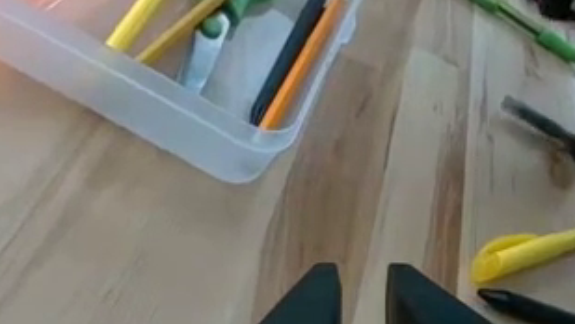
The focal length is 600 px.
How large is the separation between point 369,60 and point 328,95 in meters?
0.054

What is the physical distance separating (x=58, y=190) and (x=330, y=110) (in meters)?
0.145

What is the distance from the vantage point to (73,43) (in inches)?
8.84

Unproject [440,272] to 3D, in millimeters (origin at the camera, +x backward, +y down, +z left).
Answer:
(-263, 49, -68)

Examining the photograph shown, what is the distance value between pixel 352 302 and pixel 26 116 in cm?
14.6

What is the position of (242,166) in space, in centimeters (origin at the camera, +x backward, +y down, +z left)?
(-23.9, 0.2, 1.7)

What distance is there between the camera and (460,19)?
0.449m

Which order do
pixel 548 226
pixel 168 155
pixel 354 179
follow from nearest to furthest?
pixel 168 155
pixel 354 179
pixel 548 226

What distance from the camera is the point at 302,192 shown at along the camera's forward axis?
0.872ft

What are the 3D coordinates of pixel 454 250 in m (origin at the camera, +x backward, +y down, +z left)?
(-0.276, 0.041, -0.078)

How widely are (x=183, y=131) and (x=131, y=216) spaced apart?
38 mm

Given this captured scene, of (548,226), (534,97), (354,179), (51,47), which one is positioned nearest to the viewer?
(51,47)

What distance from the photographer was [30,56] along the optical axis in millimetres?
237

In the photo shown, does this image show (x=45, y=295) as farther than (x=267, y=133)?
No

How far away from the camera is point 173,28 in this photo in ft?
0.918

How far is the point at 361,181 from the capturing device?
285 millimetres

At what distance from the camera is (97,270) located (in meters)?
0.205

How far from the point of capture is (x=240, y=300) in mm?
217

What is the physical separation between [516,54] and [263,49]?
0.222 m

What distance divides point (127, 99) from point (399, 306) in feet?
0.556

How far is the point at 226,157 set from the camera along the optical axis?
0.238 m

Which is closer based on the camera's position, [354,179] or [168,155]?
[168,155]

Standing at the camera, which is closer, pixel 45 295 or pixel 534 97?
pixel 45 295
